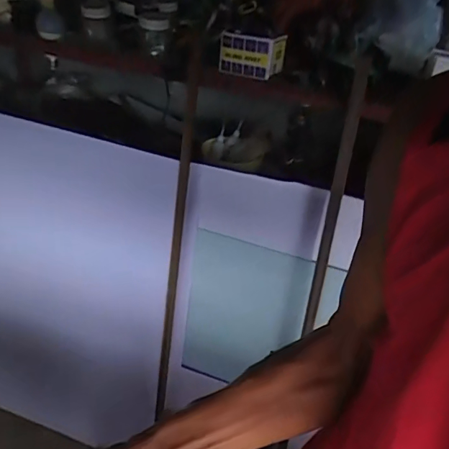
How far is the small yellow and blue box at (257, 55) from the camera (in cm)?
93.2
